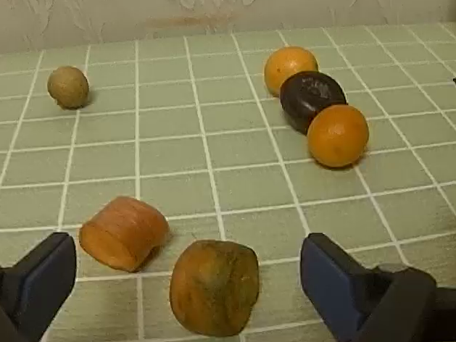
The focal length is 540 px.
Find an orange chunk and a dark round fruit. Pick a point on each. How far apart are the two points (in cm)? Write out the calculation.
Orange chunk: at (125, 242), depth ~ 21.0 cm
Dark round fruit: at (311, 98), depth ~ 29.4 cm
Difference in the image plane ~ 11.0 cm
Depth difference = 29.4 - 21.0 = 8.4 cm
Straight-line distance = sqrt(difference in the image plane**2 + depth difference**2) = sqrt(11.0**2 + 8.4**2) = 13.8 cm
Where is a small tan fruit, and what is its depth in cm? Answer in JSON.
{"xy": [68, 86], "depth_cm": 33.3}
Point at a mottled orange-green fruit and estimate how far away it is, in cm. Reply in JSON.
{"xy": [215, 298], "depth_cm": 18.1}
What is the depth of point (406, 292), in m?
0.089
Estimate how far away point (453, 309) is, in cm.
8.7
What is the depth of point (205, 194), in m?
0.263
